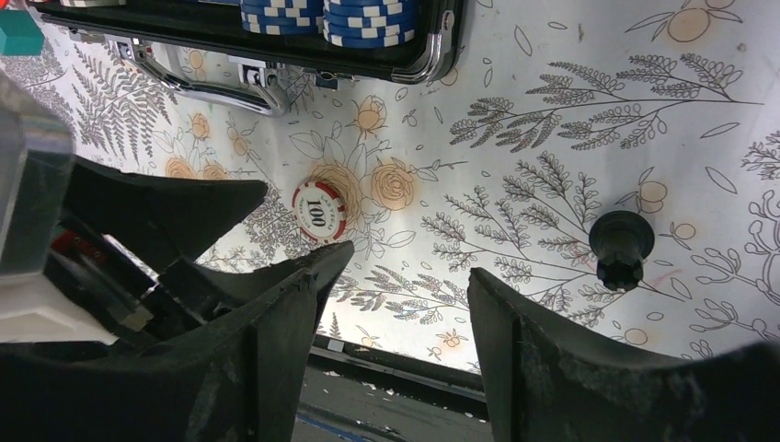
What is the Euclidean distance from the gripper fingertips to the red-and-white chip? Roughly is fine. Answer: Around 110 millimetres
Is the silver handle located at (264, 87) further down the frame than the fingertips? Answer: No
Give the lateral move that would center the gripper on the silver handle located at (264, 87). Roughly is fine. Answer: 64 millimetres left
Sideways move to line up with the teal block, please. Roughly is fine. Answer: 300 millimetres left
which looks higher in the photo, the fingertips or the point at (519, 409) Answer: The fingertips
